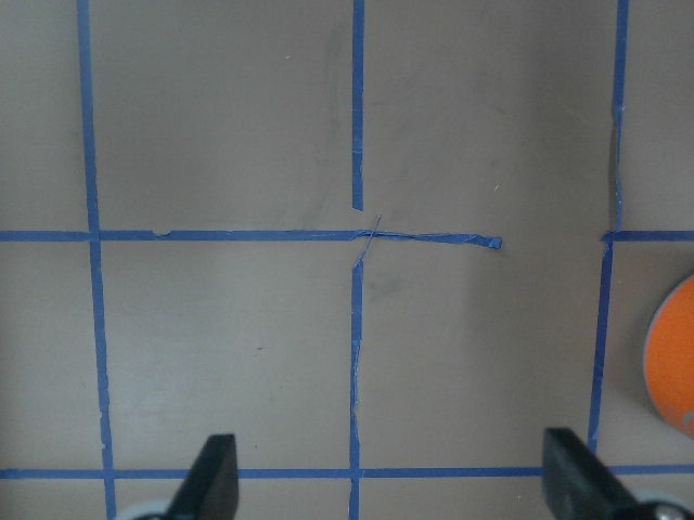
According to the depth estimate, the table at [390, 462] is 49.6 centimeters from the camera.
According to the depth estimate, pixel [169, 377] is 48.2 centimeters from the camera.
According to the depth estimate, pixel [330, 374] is 48.4 centimeters from the camera.
